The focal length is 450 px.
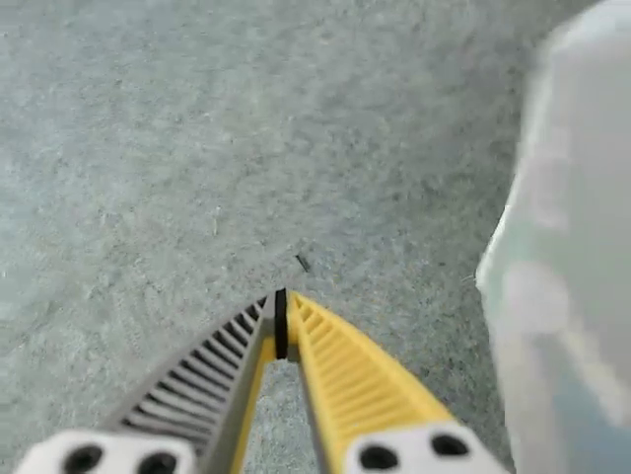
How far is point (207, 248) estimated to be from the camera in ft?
0.983

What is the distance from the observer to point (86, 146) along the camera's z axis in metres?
0.335

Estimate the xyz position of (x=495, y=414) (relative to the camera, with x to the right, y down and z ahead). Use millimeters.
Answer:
(104, 99, 247)

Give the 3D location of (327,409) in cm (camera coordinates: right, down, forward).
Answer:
(0.4, 3.4, 8.7)

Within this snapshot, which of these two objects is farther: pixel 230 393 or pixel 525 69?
pixel 525 69

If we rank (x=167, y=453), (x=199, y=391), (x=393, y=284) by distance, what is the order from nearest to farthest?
(x=167, y=453) < (x=199, y=391) < (x=393, y=284)

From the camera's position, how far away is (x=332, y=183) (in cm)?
29.2

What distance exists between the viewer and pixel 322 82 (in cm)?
30.7

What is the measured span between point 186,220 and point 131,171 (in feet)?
0.194

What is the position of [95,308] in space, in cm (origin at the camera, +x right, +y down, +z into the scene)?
(-14.4, 5.1, 30.7)

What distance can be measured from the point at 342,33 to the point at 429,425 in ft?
0.952

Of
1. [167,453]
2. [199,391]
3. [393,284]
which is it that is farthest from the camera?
[393,284]

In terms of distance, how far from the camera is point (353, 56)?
0.306 m

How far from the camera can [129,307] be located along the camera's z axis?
30.2 centimetres

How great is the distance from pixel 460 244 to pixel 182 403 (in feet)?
0.716

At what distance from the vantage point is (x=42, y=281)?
12.58 inches

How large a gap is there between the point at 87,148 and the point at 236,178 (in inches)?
4.77

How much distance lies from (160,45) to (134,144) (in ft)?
0.260

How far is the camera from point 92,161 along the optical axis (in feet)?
1.087

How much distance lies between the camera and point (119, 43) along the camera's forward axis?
0.347m

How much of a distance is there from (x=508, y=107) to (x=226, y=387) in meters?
0.259

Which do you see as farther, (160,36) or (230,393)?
(160,36)
